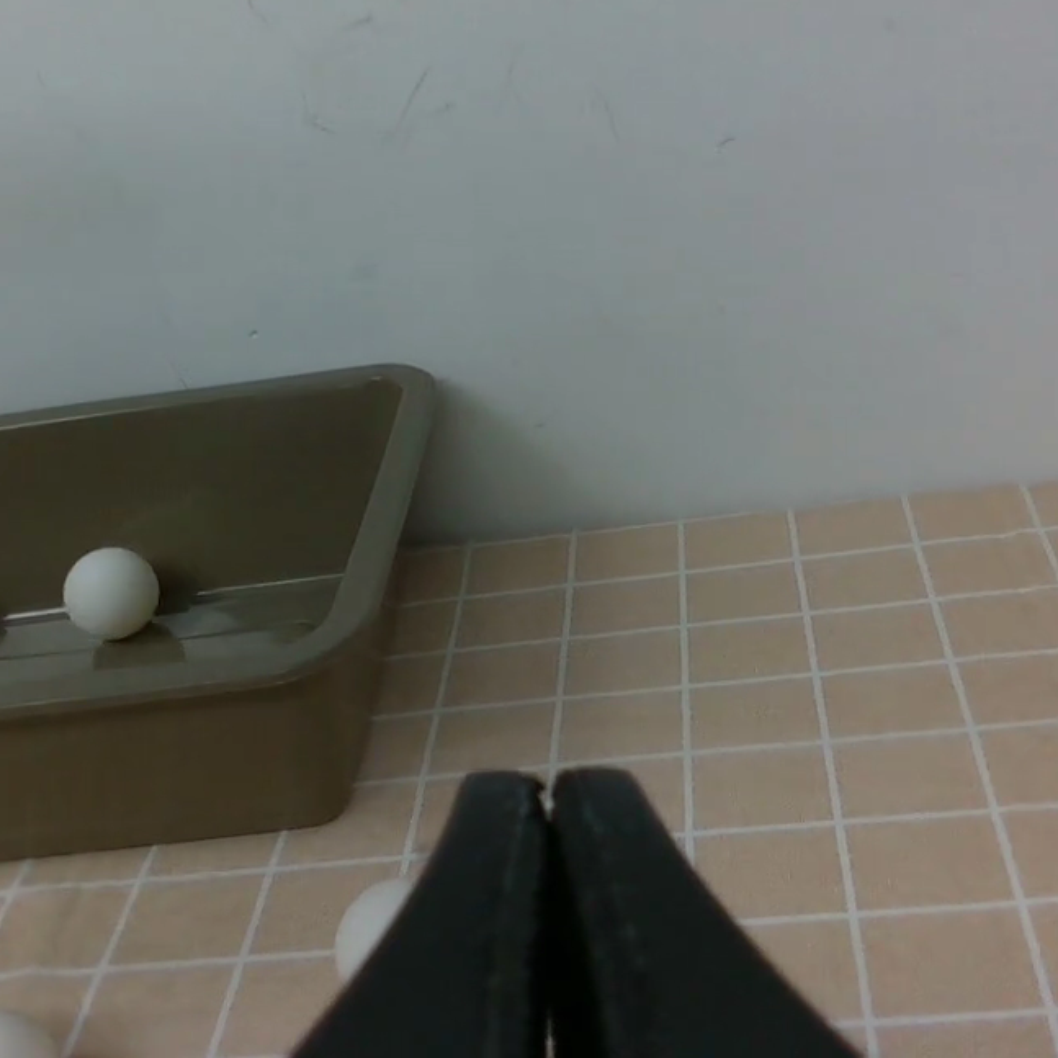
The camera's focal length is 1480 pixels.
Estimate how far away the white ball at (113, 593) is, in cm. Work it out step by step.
Real size ≈ 4.1 cm
Edges: (62, 593), (159, 593)
Size in pixels = 159 − 62 = 97 px
Distance = focal length × real size / size in pixels = 1480 × 4.1 / 97 = 62.6 cm
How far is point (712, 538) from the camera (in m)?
0.64
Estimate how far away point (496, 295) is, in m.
0.62
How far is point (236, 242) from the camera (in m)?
0.62
